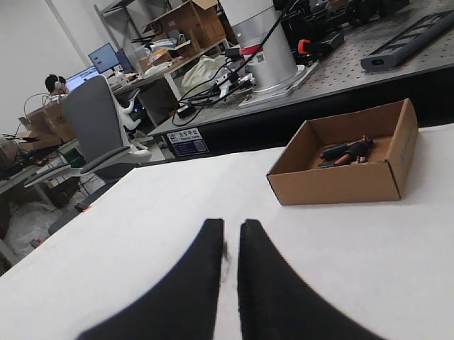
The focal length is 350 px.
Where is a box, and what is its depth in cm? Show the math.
Position in the image: (333, 185)
Endpoints: (268, 179), (415, 146)
Size in the image = sqrt((415 - 268)^2 + (179 - 146)^2) = 151 px
Actual size: about 18.5 cm
Depth = focal length * actual size / size in the image = 350 * 18.5 / 151 = 42.9 cm
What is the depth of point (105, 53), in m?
2.909
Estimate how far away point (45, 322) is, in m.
0.472
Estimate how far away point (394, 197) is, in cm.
37.3
